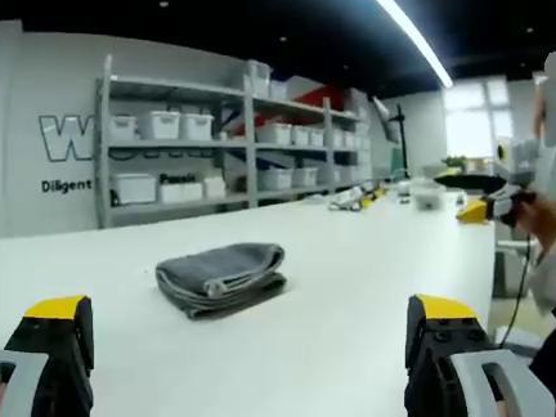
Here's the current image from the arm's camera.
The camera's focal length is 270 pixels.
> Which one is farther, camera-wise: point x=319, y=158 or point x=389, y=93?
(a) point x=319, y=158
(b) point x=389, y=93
b
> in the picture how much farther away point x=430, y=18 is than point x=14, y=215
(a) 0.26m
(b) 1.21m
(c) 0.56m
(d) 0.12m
b
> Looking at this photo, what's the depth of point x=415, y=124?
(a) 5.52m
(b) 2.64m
a
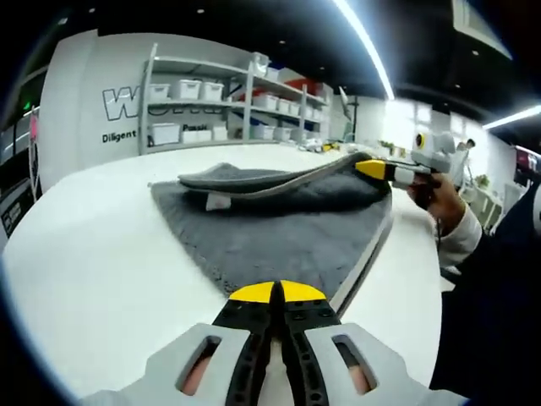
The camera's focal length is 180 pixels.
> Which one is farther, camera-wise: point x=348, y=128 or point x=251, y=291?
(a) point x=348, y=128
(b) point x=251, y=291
a
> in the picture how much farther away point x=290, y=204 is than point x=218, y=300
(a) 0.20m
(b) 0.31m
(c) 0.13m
c
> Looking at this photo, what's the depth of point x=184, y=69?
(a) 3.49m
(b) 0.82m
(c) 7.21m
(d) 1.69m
d
